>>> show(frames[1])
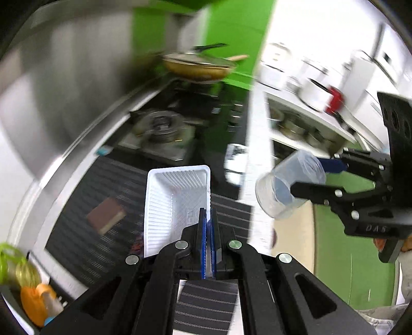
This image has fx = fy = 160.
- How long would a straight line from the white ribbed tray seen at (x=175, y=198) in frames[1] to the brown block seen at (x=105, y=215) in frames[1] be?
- approximately 0.209 metres
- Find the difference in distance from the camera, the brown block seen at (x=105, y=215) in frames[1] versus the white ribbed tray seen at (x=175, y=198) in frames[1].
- approximately 0.108 metres
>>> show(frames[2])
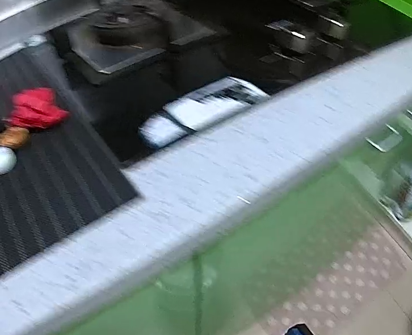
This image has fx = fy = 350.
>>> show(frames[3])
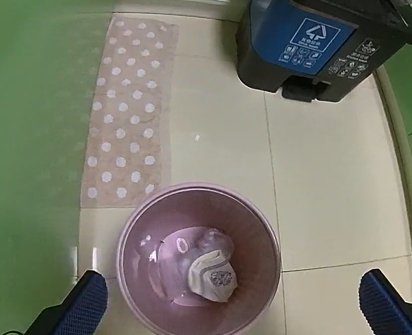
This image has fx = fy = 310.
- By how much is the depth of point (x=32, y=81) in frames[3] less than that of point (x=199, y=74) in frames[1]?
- 0.213 metres
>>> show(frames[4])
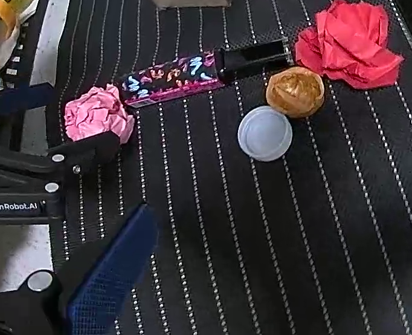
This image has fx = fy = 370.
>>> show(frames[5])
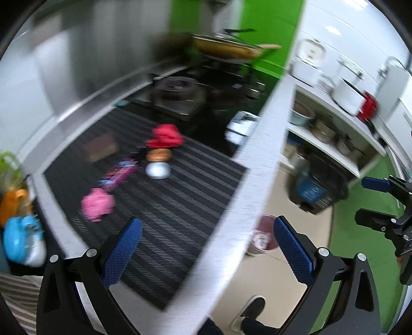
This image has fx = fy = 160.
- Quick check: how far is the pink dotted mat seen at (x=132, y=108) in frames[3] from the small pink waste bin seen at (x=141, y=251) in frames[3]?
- approximately 0.414 metres
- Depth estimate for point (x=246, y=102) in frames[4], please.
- approximately 0.243 metres
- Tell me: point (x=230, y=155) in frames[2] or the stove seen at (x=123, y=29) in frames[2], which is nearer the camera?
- point (x=230, y=155) in frames[2]
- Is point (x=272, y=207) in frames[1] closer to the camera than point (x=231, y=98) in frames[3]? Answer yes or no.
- yes
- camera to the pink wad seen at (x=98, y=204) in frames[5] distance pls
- approximately 0.203 metres
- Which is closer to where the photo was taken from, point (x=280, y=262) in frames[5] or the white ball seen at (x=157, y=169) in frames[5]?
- the white ball seen at (x=157, y=169) in frames[5]
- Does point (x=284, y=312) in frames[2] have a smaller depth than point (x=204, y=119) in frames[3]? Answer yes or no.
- no
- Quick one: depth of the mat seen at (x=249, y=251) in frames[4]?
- approximately 0.216 metres
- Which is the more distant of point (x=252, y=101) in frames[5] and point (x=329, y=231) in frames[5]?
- point (x=329, y=231) in frames[5]
